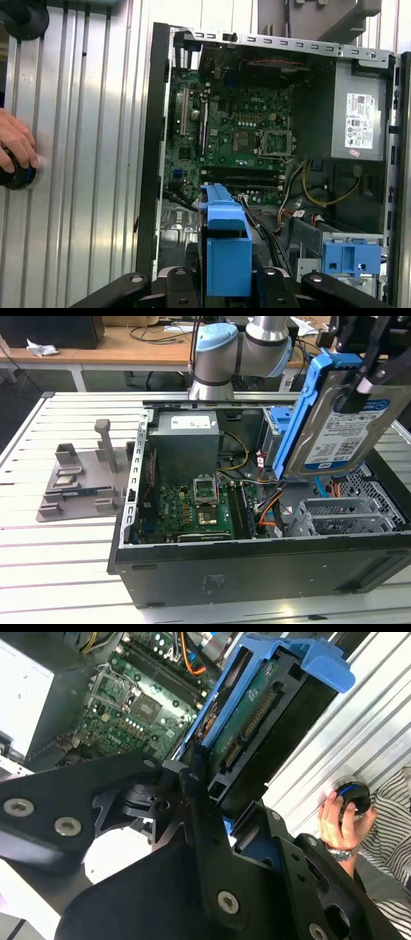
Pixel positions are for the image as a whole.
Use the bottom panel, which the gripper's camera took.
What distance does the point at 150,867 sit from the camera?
2.81 inches

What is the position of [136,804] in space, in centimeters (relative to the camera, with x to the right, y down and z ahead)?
(-2.8, 0.7, 10.9)

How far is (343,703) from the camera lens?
1.500 ft

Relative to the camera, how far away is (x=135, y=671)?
0.437m

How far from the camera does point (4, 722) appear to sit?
13.63 inches

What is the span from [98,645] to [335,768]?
46.9 cm

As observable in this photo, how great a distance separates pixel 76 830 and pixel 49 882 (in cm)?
1.3

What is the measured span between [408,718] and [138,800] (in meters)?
0.530

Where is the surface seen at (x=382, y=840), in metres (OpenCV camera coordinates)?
(0.512, 0.157, 0.774)

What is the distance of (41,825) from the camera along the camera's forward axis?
0.063 metres

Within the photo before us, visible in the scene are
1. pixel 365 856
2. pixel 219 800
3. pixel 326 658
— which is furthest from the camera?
pixel 365 856

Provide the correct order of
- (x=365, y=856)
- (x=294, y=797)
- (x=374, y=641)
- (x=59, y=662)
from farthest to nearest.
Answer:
(x=365, y=856) > (x=294, y=797) > (x=374, y=641) > (x=59, y=662)

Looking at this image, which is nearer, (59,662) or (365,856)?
(59,662)

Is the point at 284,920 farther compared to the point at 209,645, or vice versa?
the point at 209,645

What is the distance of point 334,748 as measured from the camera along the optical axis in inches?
19.56

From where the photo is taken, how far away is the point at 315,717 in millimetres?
114

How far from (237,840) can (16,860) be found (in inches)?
3.68

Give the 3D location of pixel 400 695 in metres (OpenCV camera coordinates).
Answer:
(0.324, -0.150, 0.444)

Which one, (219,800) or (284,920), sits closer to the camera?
(284,920)

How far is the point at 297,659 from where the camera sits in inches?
4.28

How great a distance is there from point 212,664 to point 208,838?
342 mm

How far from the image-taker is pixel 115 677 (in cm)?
43.2

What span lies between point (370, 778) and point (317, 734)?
14.5cm
